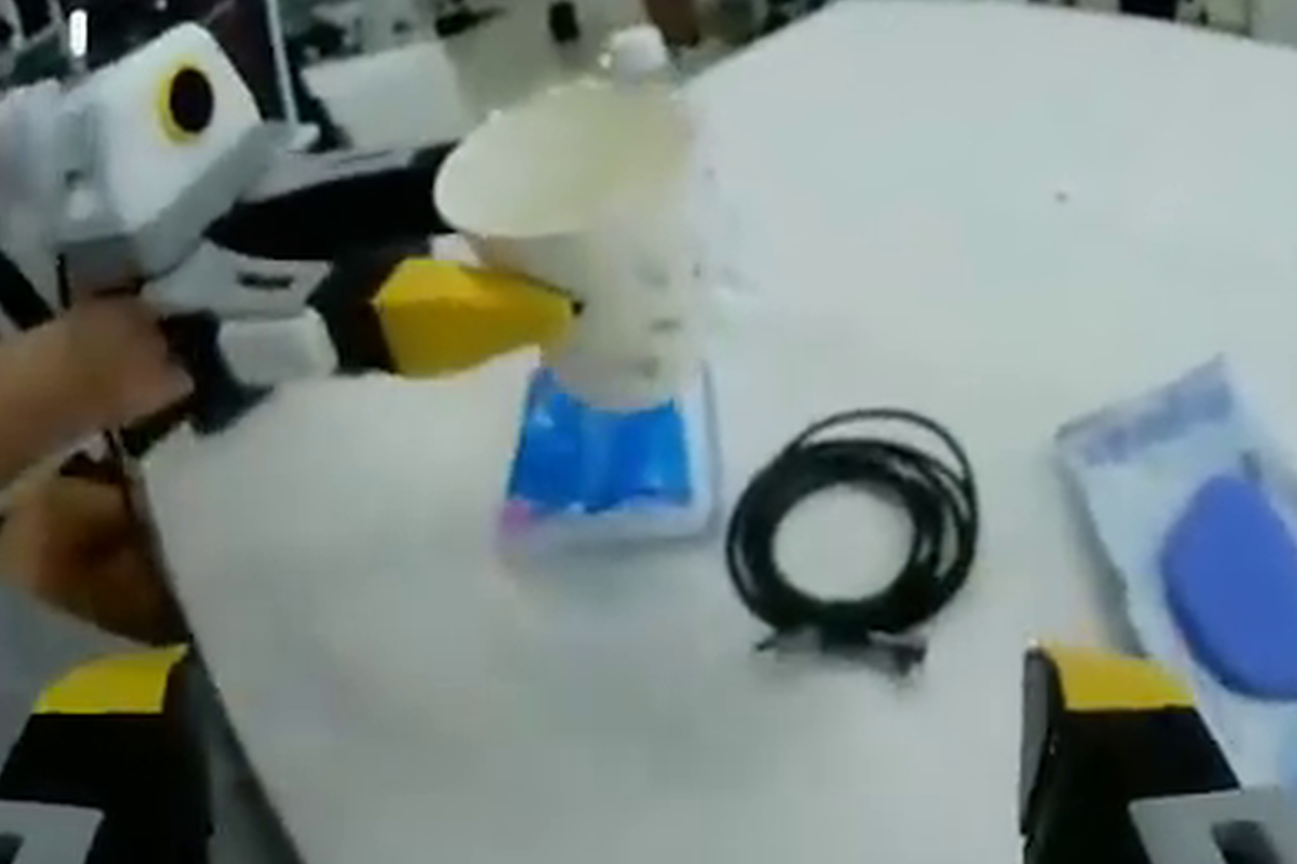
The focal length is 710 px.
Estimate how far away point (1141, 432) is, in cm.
24.8
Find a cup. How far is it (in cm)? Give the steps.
Pixel: (568, 191)
Endpoints: (480, 260), (699, 238)
Size in pixels = √((699 − 480)² + (260 − 238)²) = 220 px
True size ≈ 5.5 cm
Depth = focal length × true size ÷ size in pixels = 710 × 5.5 ÷ 220 = 17.8 cm
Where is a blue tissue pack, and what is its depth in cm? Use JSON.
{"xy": [598, 475], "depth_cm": 31.6}
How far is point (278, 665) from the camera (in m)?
0.311
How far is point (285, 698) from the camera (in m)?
0.293
